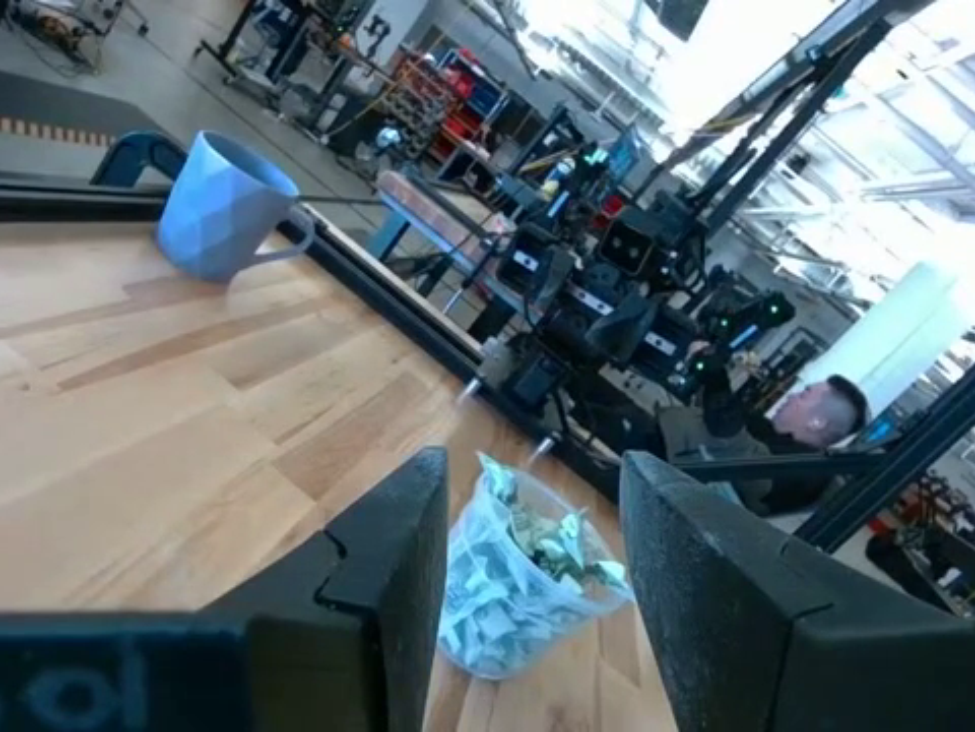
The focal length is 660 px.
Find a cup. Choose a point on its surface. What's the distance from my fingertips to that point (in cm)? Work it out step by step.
Where the fingertips would meet: at (544, 489), depth ~ 11.0 cm
Cup: at (510, 592), depth ~ 33.1 cm
Forward = object depth - fingertip depth = 33.1 - 11.0 = 22.1 cm
Right of the fingertips ~ 0.4 cm
Down from the fingertips ~ 9.1 cm
Total distance = sqrt(forward**2 + right**2 + down**2) = sqrt(22.1**2 + 0.4**2 + 9.1**2) = 23.9 cm
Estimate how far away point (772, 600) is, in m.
0.06
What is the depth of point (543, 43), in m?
4.66
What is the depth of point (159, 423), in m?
0.37
